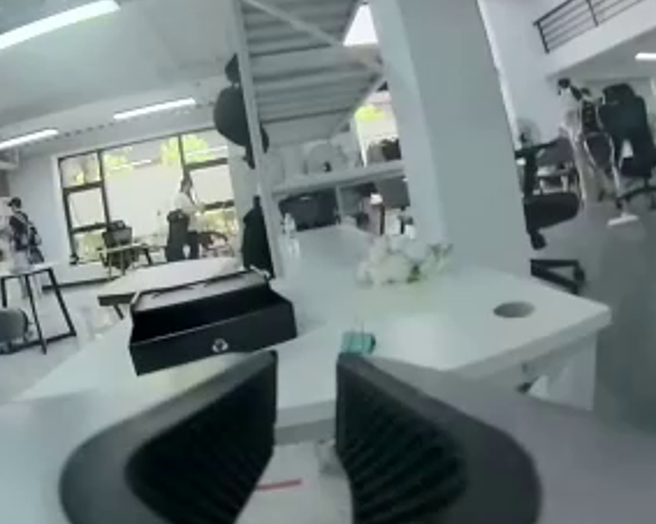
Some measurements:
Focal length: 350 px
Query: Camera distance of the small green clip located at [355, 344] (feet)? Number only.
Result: 1.5
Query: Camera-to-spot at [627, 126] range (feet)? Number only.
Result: 8.0
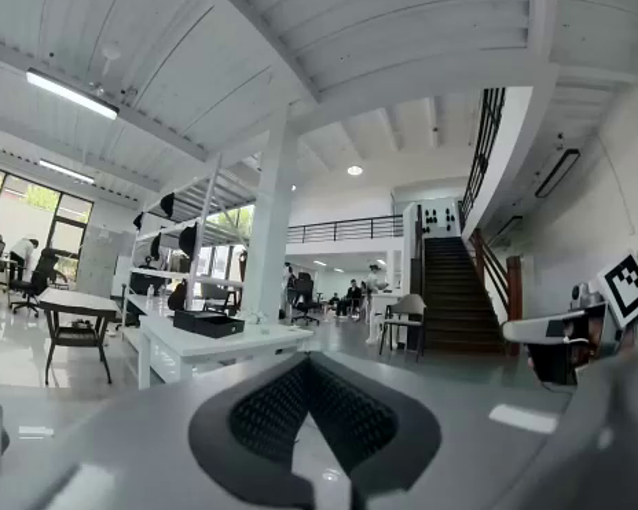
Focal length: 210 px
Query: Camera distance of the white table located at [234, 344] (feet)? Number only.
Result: 2.5
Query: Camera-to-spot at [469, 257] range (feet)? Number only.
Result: 15.7
